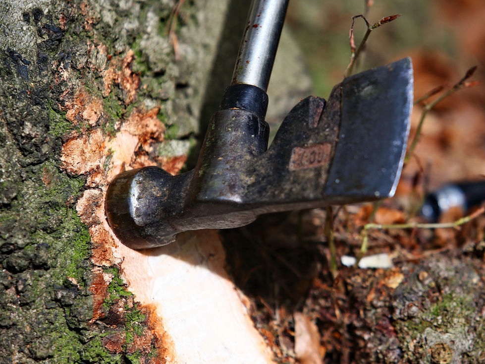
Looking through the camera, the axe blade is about 30 cm away.
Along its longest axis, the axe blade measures 7 cm.
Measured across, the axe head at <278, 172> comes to 7 cm.
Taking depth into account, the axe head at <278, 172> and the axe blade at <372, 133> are 5 cm apart.
